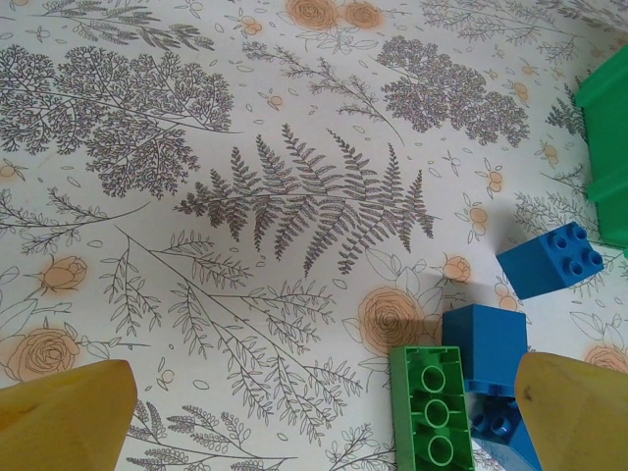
Is the Euclidean distance from the gripper fingertips to the green lego at 433,437 greater than 60 mm?
yes

quick one: in the image, would the blue lego at 554,260 go down or up to get to the blue brick at 497,429?
down

In the picture, is the blue lego at 554,260 further left or further right than the green lego at 433,437?
right

In this photo, is the blue brick at 497,429 on the left or the right side of the gripper?
right

